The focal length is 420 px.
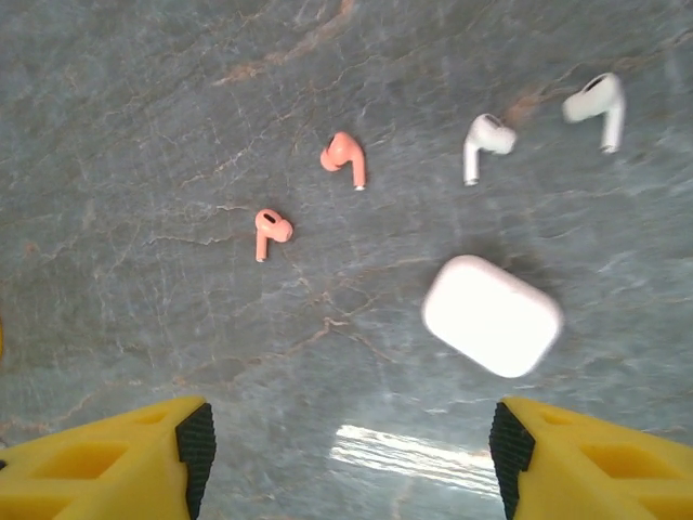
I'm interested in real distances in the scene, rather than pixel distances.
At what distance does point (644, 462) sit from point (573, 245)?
15.0 centimetres

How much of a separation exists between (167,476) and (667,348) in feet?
0.681

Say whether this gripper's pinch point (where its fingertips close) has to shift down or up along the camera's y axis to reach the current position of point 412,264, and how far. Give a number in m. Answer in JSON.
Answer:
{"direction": "up", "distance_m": 0.031}

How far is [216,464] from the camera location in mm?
284

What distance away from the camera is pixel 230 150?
0.267 meters

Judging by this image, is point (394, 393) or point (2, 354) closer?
point (394, 393)

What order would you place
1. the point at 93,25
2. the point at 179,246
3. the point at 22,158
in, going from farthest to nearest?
the point at 22,158 → the point at 93,25 → the point at 179,246

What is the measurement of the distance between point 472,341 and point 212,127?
205 millimetres

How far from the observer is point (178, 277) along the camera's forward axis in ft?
0.946

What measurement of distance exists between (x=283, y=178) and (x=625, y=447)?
21.9cm

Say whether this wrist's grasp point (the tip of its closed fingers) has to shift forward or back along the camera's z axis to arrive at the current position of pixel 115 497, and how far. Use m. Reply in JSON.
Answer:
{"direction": "back", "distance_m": 0.036}

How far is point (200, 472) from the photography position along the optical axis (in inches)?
3.42

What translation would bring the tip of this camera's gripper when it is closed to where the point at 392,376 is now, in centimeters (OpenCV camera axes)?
(2.3, 3.1, 14.2)

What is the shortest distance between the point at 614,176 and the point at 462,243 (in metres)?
0.074

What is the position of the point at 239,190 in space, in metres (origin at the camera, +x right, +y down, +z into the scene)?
(-0.070, -0.042, 0.266)

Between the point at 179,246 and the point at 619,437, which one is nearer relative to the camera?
the point at 619,437

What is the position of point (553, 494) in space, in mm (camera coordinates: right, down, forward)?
(32, 37, 66)

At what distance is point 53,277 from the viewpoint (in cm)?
33.6

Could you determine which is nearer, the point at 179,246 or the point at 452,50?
the point at 452,50

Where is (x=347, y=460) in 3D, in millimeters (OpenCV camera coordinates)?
(-2, 120, 248)

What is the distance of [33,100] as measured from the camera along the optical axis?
33.5 centimetres

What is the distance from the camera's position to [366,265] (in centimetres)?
23.7

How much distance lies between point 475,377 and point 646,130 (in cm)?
14.0

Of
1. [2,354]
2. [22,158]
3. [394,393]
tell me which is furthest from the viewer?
[2,354]

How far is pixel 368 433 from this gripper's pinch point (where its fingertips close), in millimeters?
163

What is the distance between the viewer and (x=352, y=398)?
0.244 meters

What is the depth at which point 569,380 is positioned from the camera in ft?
0.664
